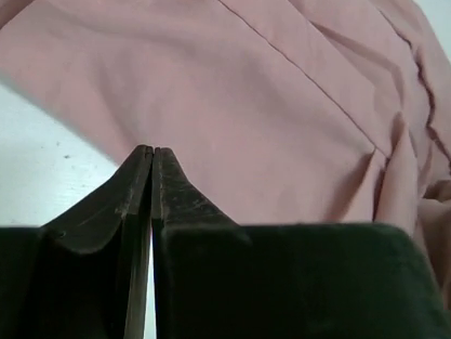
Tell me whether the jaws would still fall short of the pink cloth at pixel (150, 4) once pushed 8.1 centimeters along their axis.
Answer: Yes.
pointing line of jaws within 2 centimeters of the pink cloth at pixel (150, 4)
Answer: No.
